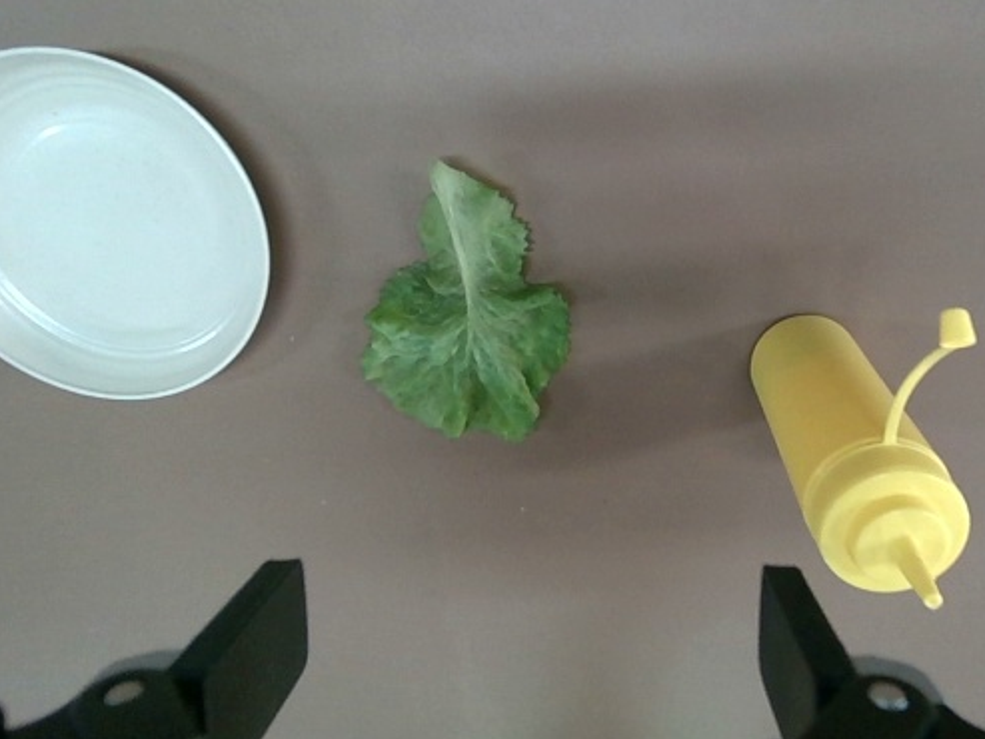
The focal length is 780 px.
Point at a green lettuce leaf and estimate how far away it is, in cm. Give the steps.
Pixel: (470, 340)
Opposite edges: (392, 275), (565, 352)
Apparent size = sqrt((565 - 392)^2 + (352 - 275)^2) = 189 px
True size: about 11.1 cm
Distance from the camera = focal length * true size / apparent size = 780 * 11.1 / 189 = 45.8 cm
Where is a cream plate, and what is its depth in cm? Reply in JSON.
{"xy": [110, 234], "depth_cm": 44.1}
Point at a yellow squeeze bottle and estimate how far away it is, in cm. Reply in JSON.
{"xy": [888, 514], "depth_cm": 30.2}
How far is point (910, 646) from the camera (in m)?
0.55
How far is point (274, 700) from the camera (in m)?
0.14
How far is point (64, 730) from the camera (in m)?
0.10
